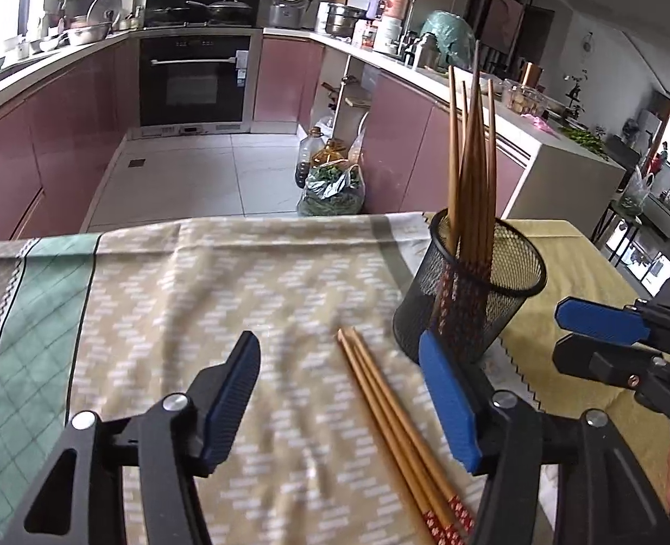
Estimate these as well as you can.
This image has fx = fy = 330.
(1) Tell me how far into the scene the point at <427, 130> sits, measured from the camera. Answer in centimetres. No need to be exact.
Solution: 97 cm
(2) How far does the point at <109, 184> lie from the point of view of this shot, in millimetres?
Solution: 1510 mm
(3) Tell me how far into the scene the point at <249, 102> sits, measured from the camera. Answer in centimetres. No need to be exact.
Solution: 208 cm
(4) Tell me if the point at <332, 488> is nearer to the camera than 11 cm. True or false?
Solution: False
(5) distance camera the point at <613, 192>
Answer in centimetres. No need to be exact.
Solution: 84 cm
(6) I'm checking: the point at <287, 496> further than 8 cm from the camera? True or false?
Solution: True
